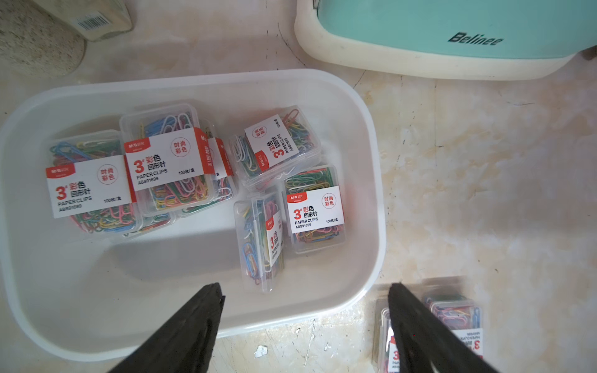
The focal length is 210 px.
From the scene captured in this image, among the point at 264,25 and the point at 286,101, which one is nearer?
the point at 286,101

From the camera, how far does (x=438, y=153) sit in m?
0.23

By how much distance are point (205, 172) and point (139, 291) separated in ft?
0.42

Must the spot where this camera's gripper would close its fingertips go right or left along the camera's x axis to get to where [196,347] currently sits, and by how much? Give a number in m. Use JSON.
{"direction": "left", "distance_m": 0.041}

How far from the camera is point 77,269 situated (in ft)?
0.52

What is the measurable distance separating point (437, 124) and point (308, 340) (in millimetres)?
252

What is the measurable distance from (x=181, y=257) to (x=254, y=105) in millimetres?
148

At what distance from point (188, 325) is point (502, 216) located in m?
0.31

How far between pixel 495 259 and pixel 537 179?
101 mm

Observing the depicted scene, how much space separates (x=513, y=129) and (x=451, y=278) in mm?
173

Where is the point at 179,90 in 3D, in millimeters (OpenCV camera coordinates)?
(-81, -56, 139)

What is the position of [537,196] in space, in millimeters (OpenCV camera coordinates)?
(273, 18, 240)

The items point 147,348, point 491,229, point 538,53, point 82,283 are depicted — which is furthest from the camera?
point 491,229

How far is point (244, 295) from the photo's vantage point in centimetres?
16.9

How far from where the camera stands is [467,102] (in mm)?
229

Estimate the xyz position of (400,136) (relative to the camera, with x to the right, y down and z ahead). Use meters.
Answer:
(0.106, -0.043, 0.221)

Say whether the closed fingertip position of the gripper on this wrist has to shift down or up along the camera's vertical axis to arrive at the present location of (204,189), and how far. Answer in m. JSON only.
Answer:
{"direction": "up", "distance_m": 0.044}

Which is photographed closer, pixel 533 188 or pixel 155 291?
pixel 155 291

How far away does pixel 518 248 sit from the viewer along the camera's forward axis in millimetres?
238

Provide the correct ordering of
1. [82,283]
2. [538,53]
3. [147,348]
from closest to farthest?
1. [147,348]
2. [82,283]
3. [538,53]

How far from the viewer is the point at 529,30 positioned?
15.6cm

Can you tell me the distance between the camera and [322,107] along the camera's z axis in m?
0.18

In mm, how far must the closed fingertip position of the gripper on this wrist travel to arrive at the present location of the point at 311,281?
87

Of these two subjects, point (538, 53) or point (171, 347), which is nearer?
point (171, 347)

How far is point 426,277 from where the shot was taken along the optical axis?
226 millimetres

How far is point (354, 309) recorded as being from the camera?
218mm

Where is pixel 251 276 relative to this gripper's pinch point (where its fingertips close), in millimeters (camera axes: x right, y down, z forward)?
(-38, 19, 65)
